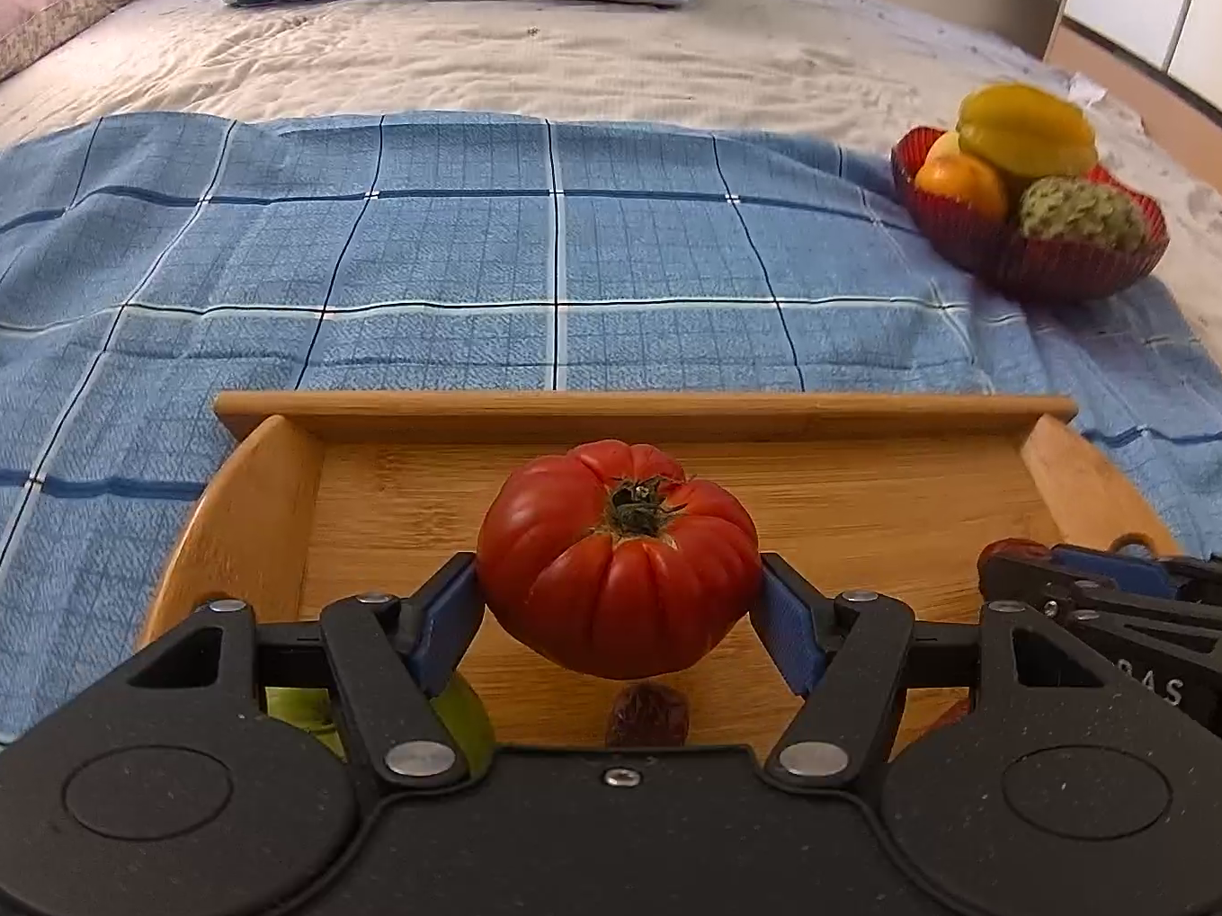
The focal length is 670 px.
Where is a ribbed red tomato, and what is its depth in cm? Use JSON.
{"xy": [621, 567], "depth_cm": 12.7}
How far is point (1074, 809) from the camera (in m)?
0.044
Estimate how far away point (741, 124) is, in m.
0.507
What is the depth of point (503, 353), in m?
0.282
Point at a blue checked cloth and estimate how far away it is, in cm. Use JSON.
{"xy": [102, 275], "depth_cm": 28.3}
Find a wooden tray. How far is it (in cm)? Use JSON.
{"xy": [342, 494], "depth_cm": 21.4}
